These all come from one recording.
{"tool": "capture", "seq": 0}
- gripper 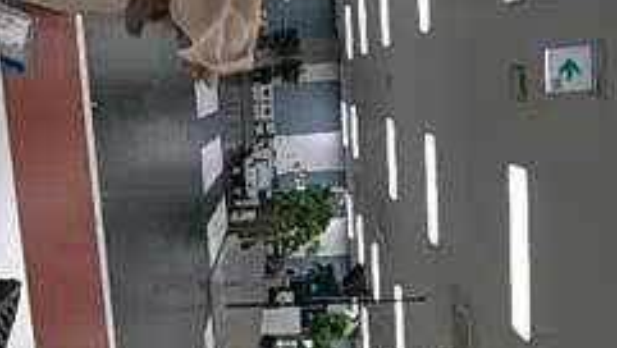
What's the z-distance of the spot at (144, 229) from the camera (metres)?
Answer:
3.97 m
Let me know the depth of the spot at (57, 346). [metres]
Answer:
2.38 m
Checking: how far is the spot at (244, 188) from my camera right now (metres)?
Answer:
9.79 m
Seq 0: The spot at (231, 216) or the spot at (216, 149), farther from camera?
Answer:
The spot at (231, 216)
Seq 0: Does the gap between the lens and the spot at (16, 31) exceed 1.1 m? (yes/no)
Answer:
Yes
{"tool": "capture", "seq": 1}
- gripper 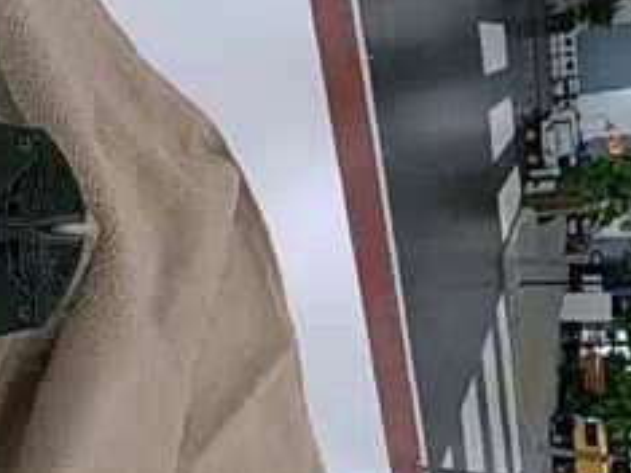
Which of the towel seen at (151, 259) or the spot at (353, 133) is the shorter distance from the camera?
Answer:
The towel seen at (151, 259)
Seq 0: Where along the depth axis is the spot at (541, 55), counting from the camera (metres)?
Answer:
3.66 m
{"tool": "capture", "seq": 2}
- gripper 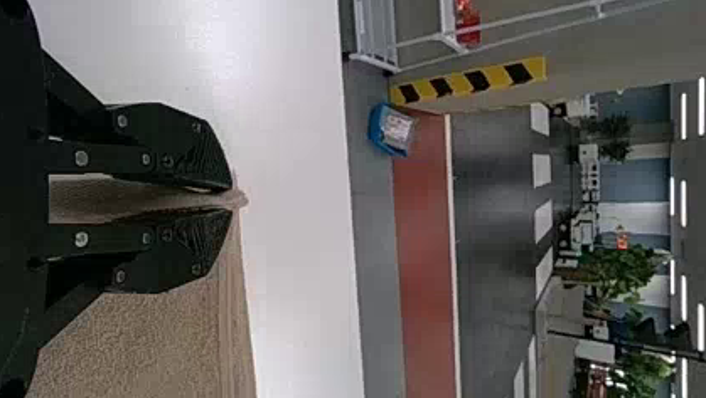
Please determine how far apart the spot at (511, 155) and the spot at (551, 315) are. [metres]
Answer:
3.52 m
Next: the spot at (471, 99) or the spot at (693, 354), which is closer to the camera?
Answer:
The spot at (471, 99)
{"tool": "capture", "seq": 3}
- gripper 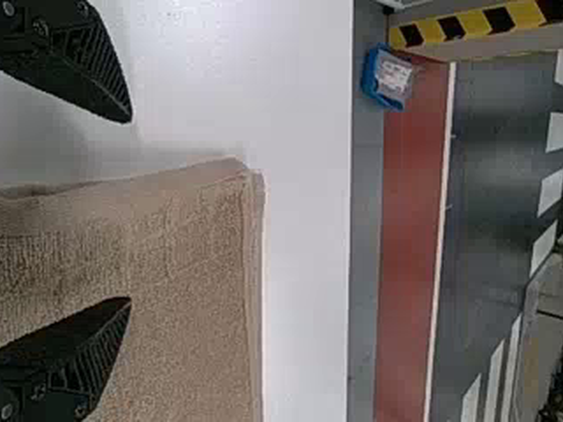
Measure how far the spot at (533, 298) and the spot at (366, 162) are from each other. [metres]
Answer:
5.22 m
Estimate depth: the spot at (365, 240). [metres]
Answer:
1.99 m
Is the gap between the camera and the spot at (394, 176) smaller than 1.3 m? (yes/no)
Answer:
No
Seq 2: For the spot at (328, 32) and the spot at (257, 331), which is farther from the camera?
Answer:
The spot at (328, 32)
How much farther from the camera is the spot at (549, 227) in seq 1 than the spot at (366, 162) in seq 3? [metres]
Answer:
7.52 m
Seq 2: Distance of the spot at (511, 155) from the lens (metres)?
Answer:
4.64 m
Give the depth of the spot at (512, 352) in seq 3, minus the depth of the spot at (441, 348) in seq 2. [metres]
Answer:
2.79 m
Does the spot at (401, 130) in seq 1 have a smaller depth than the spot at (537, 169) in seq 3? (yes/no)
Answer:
Yes
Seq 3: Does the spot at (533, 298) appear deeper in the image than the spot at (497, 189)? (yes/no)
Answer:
Yes
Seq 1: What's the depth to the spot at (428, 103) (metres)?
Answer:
4.20 m
